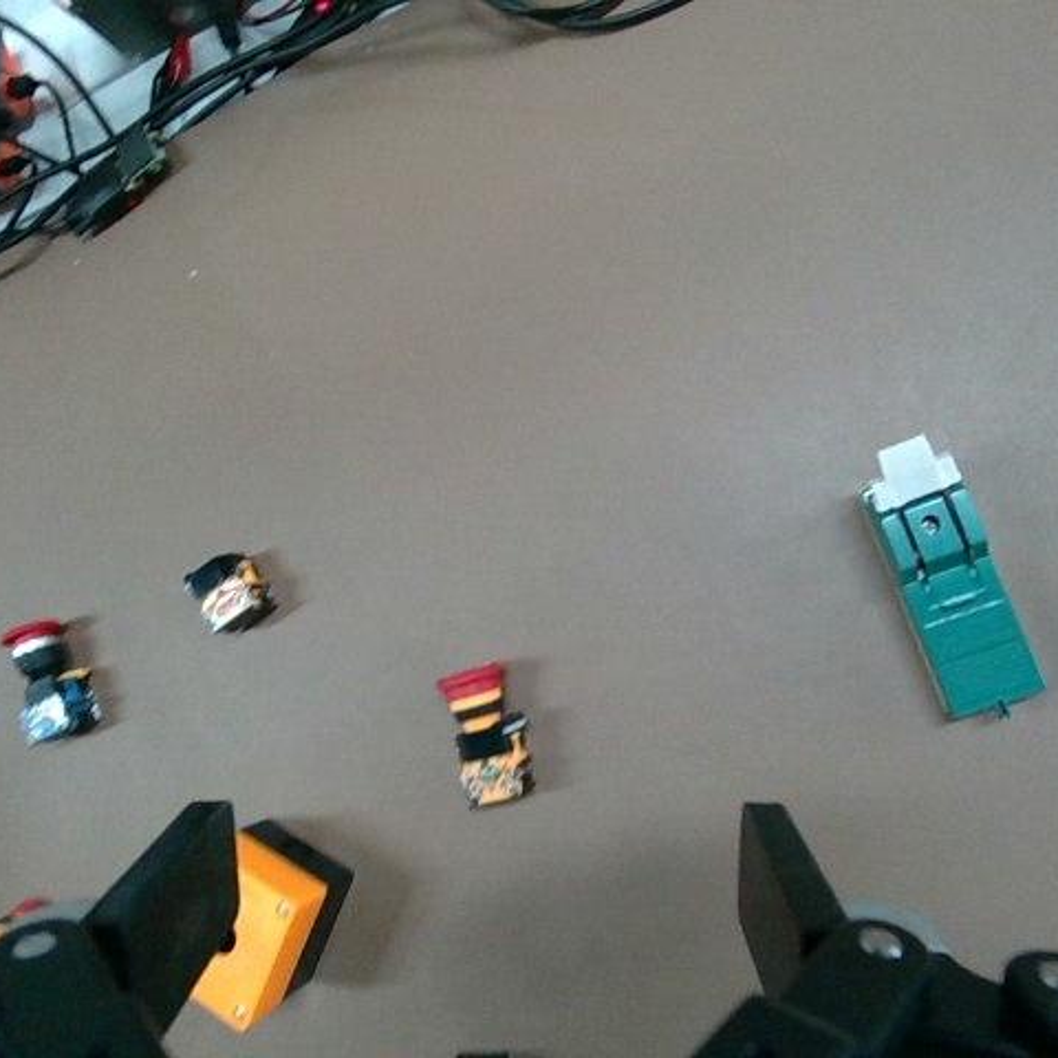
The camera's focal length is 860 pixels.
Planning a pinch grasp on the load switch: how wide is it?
0.044 m
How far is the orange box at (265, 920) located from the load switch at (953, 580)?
0.396 m
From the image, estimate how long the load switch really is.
0.141 m
